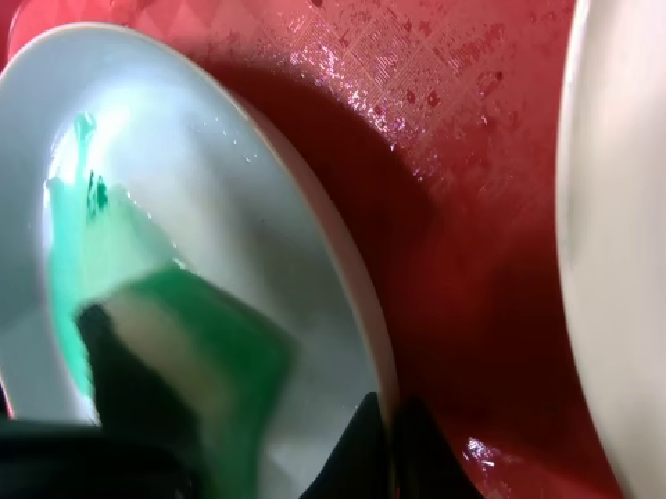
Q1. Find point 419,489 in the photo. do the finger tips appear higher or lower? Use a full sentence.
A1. In the photo, the finger tips appear higher than point 419,489.

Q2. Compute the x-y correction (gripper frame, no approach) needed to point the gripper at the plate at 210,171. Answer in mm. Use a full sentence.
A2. Aligning the claw with the plate at 210,171 in the gripper's frame takes 47 mm left and 41 mm up.

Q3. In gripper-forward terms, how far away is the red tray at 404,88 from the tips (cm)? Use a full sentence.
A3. The gripper's remaining advance to be level with the red tray at 404,88 is 2.4 cm.

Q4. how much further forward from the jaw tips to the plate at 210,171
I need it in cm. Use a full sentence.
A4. Along the tool axis, the plate at 210,171 sits beyond the tool tip by 4.1 cm.

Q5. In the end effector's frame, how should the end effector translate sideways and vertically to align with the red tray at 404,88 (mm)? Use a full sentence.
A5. The in-plane displacement from the gripper axis to the red tray at 404,88 amounts to 2 mm right and 63 mm up.

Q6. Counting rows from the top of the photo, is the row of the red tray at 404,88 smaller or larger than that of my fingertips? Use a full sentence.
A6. The row number is smaller for the red tray at 404,88.

